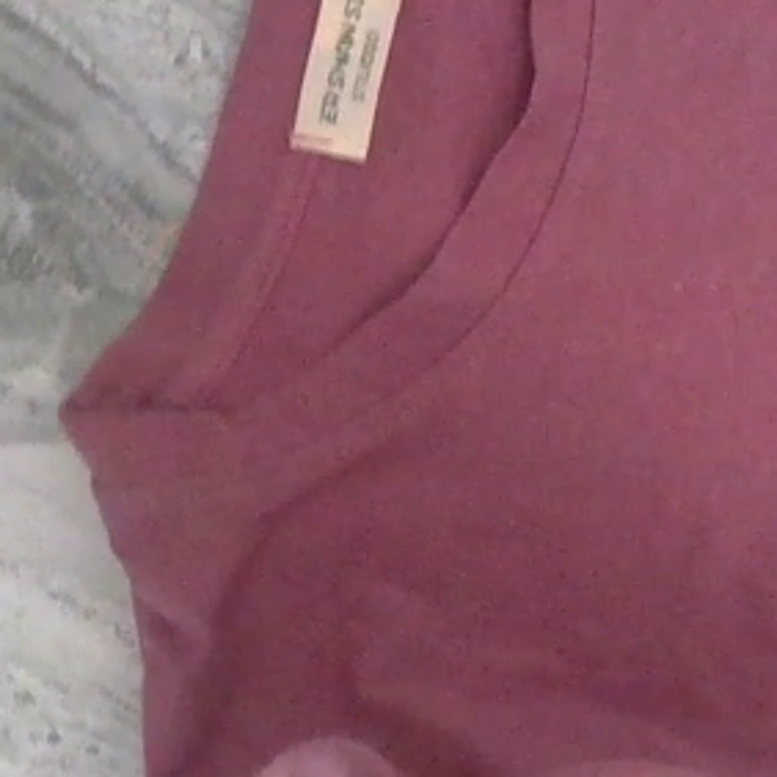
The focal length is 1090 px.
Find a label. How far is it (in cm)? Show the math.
Location: (359, 6)
Opposite edges: (310, 58), (380, 74)
Apparent span = √((380 - 310)² + (74 - 58)²) = 72 px
Actual span ≈ 1.6 cm
Distance = focal length × actual span / apparent span = 1090 × 1.6 / 72 = 24.2 cm
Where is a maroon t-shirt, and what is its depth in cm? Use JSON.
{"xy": [759, 472], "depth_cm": 25.3}
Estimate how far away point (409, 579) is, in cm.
23.8
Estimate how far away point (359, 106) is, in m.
0.239
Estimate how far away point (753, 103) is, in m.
0.260
